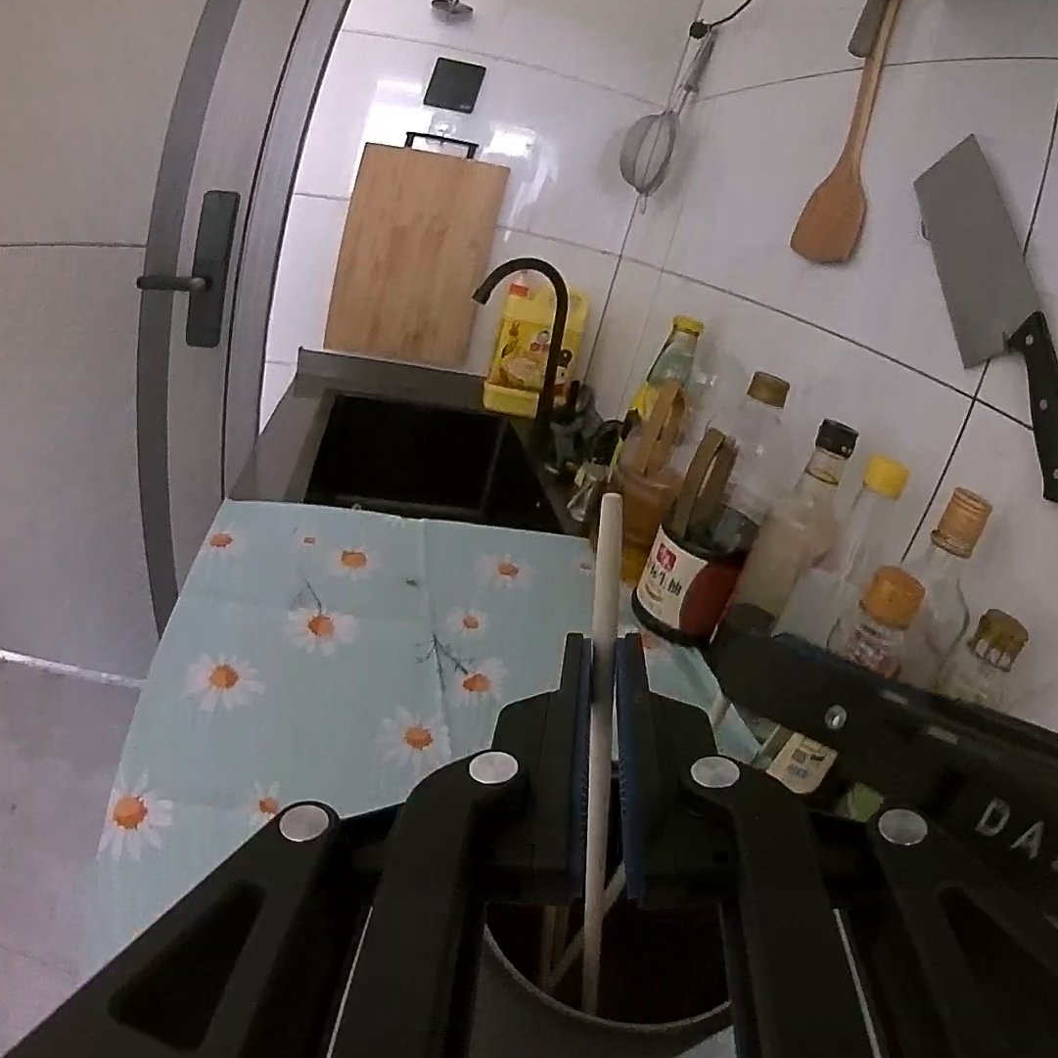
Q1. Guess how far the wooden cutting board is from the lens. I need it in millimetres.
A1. 911

